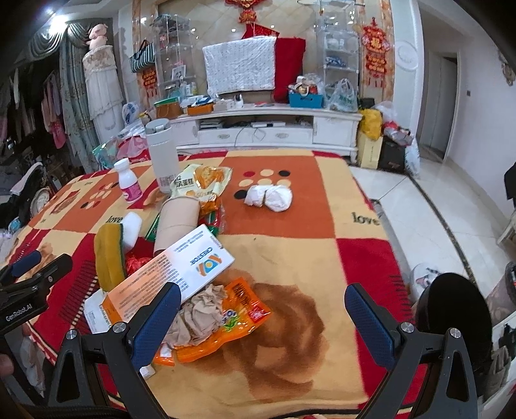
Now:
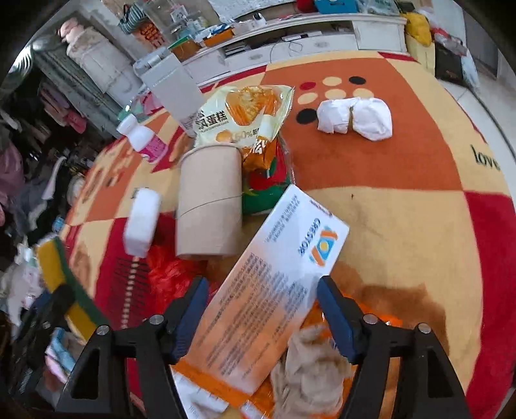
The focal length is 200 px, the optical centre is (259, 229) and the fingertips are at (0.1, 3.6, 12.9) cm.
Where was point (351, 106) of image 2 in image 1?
[265, 190]
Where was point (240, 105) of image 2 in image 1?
[202, 176]
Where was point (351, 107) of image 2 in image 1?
[265, 191]
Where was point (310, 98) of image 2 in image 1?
[247, 183]
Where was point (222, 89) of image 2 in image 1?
[192, 165]
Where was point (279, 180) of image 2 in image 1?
[215, 226]
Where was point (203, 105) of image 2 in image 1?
[180, 173]
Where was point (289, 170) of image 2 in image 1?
[222, 223]
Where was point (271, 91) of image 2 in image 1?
[221, 169]
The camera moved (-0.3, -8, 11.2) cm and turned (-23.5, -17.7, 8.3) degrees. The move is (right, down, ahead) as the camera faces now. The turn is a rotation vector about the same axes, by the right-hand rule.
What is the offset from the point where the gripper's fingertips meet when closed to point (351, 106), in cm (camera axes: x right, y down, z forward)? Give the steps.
Match in image 1: (265, 190)
Lens distortion: too large to triangulate
Depth by eye ~ 15.2 cm
Right of the camera ~ 8.9 cm
Down from the camera ~ -11.9 cm
From the fingertips = (right, down, depth) - fingertips = (8.9, -11.9, 15.2) - (0.1, 3.6, 12.9) = (8.8, -15.5, 2.3) cm
Between the fingers? no
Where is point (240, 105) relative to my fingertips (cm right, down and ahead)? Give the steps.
Match in image 1: (202, 176)
Lens distortion: too large to triangulate
Depth by eye ~ 16.1 cm
Right of the camera ~ -1.8 cm
Down from the camera ~ -11.6 cm
From the fingertips = (right, down, depth) - fingertips = (-1.8, -11.6, 16.1) - (0.1, 3.6, 12.9) = (-1.9, -15.2, 3.2) cm
Between the fingers? no
